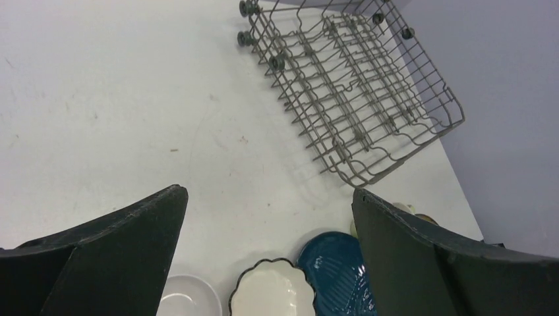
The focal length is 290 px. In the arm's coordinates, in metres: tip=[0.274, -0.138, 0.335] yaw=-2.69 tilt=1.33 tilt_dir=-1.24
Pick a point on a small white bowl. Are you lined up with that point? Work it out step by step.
Small white bowl: at (189, 297)
Spot straight below the gripper: (178, 252)
Offset right in the image ≈ 0.024 m
Offset up in the image ≈ -0.062 m
Image right, in the arm's axes = (cos(yaw), sin(yaw)) = (cos(-2.69), sin(-2.69)) = (-0.900, -0.436)
Image up, in the arm's axes = (-sin(yaw), cos(yaw)) = (0.436, -0.900)
Move = offset right × image right + offset up × image up = 0.024 × (-0.900, -0.436) + (-0.062) × (0.436, -0.900) = (-0.049, 0.045) m
Goal = tip + move = (0.274, -0.138) + (-0.049, 0.045) = (0.225, -0.093) m
Length of the move = √((-0.049)² + 0.045²) = 0.067 m
Lined up (within 0.02 m)? 0.067 ≥ 0.02, so no
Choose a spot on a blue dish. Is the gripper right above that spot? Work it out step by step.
Blue dish: at (331, 263)
Spot straight below the gripper: (178, 252)
Offset right in the image ≈ 0.249 m
Offset up in the image ≈ -0.007 m
Image right, in the arm's axes = (cos(yaw), sin(yaw)) = (cos(-2.69), sin(-2.69)) = (-0.900, -0.436)
Image up, in the arm's axes = (-sin(yaw), cos(yaw)) = (0.436, -0.900)
Move = offset right × image right + offset up × image up = 0.249 × (-0.900, -0.436) + (-0.007) × (0.436, -0.900) = (-0.227, -0.102) m
Goal = tip + move = (0.274, -0.138) + (-0.227, -0.102) = (0.047, -0.240) m
Length of the move = √((-0.227)² + (-0.102)²) = 0.249 m
Lined up (within 0.02 m)? 0.249 ≥ 0.02, so no
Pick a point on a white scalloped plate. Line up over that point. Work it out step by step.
White scalloped plate: at (274, 292)
Spot straight below the gripper: (178, 252)
Offset right in the image ≈ 0.158 m
Offset up in the image ≈ -0.054 m
Image right, in the arm's axes = (cos(yaw), sin(yaw)) = (cos(-2.69), sin(-2.69)) = (-0.900, -0.436)
Image up, in the arm's axes = (-sin(yaw), cos(yaw)) = (0.436, -0.900)
Move = offset right × image right + offset up × image up = 0.158 × (-0.900, -0.436) + (-0.054) × (0.436, -0.900) = (-0.166, -0.020) m
Goal = tip + move = (0.274, -0.138) + (-0.166, -0.020) = (0.108, -0.158) m
Length of the move = √((-0.166)² + (-0.020)²) = 0.167 m
Lined up to begin with (within 0.02 m)? 0.167 ≥ 0.02, so no
